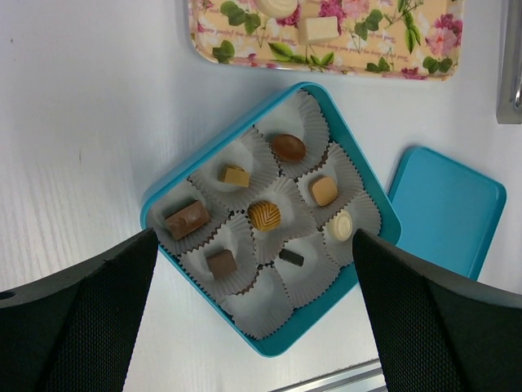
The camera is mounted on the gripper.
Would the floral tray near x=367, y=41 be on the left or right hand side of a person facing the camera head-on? Left
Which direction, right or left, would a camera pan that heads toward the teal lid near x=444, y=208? Right
